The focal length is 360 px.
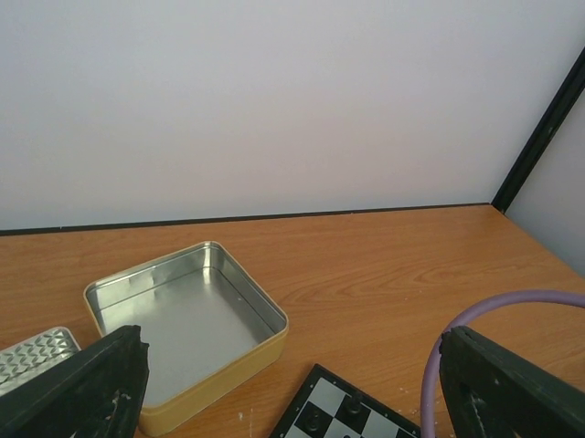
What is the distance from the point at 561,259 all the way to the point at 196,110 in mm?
828

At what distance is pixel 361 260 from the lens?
62.0 cm

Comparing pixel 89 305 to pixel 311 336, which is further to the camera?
pixel 311 336

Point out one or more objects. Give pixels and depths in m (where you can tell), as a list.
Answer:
- open metal tin (184, 319): 0.464 m
- purple cable (494, 306)
- ridged metal lid (37, 357): 0.378 m

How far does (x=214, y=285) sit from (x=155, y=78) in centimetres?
30.5

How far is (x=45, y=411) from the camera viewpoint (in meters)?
0.062

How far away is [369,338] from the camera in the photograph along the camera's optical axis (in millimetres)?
487

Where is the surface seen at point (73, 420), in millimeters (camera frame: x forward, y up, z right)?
(70, -40, -43)

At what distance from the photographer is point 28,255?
1.684 ft

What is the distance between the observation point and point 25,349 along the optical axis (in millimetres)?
363

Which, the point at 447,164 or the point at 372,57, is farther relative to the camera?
the point at 447,164

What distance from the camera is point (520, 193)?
0.875 metres

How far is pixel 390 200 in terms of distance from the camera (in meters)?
0.804

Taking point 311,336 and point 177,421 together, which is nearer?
point 177,421

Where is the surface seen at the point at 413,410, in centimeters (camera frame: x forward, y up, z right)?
(41.2, -22.2, 14.4)

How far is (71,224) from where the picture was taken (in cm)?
59.9

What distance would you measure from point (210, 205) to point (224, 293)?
20.9 centimetres

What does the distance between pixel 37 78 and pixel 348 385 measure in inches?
21.42
